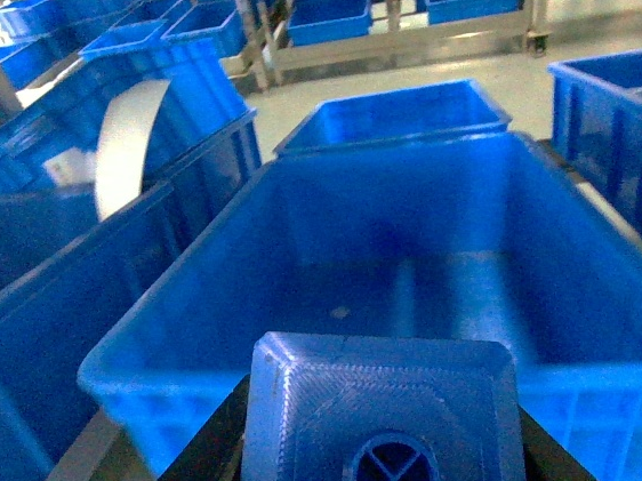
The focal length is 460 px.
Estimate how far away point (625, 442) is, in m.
0.218
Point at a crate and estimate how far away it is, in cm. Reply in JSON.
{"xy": [450, 109], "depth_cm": 97.5}
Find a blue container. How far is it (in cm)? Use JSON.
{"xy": [615, 118], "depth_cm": 64.1}
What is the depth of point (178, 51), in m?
0.781
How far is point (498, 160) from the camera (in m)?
0.565
